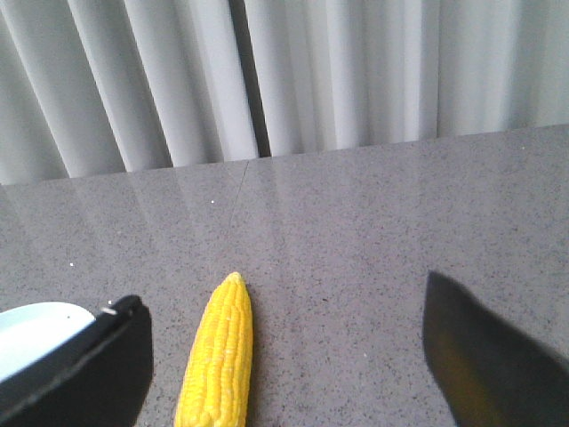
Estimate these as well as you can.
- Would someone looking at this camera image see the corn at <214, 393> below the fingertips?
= yes
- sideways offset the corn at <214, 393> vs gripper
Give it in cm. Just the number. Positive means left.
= 5.0
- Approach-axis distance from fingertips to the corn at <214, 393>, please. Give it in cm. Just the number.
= 13.7
